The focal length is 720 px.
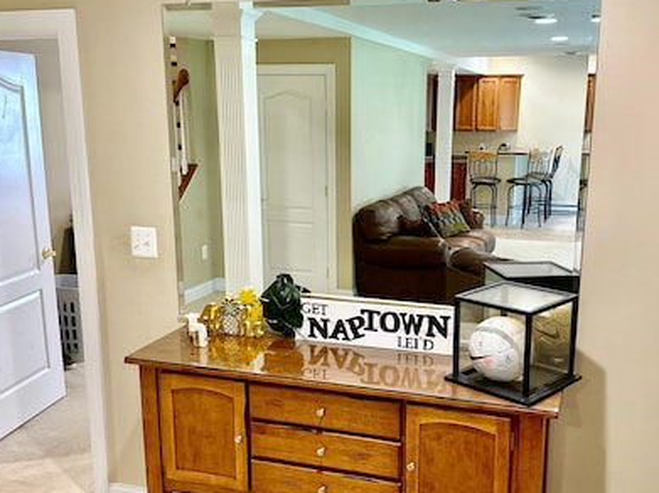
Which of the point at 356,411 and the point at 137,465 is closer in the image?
the point at 356,411

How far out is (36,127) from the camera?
398 centimetres

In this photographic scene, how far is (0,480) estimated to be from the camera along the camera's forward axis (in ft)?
10.8

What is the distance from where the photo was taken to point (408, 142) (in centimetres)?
253

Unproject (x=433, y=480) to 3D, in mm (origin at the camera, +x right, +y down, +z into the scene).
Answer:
(313, 700, 2123)

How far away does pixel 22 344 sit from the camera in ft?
12.6

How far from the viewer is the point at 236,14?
8.15ft

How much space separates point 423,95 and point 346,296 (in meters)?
0.77

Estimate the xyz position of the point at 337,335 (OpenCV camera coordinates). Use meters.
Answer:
(0.03, 0.31, 2.52)

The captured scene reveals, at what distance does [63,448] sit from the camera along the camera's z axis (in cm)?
358

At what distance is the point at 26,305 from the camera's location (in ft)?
12.8

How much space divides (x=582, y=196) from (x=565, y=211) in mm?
94

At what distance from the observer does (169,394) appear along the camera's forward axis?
2393 millimetres

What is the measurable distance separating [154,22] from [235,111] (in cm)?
41

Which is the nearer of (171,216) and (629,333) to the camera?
(629,333)

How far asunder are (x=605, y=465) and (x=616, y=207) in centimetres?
85

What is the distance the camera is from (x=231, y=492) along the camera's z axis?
238 cm

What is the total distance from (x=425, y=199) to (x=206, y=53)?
3.00 ft

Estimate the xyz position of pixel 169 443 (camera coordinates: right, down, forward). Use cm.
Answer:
(-54, 66, 243)

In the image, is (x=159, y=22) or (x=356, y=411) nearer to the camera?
(x=356, y=411)

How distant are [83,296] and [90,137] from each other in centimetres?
62
